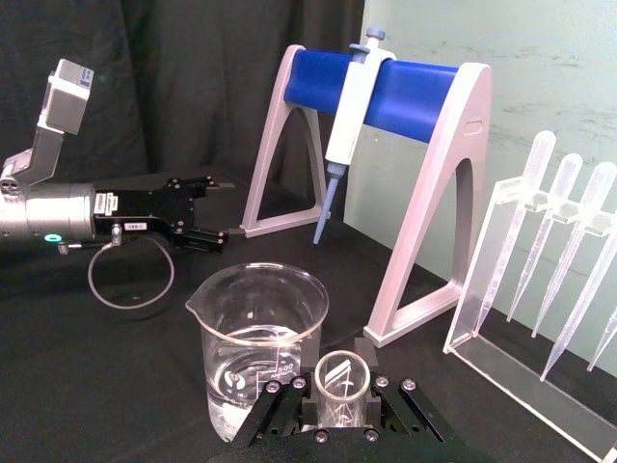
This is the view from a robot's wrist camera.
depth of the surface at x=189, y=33 ~29.0 in
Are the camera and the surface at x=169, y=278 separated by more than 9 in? yes
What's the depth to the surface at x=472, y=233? ~16.6 in
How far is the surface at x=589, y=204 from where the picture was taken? ~10.8 in
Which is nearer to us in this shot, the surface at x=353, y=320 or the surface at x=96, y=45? the surface at x=353, y=320
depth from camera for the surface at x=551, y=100 ~24.2 in
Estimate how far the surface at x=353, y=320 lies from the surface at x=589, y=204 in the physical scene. ~10.2 in
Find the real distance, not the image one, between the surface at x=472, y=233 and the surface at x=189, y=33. ~25.6 in
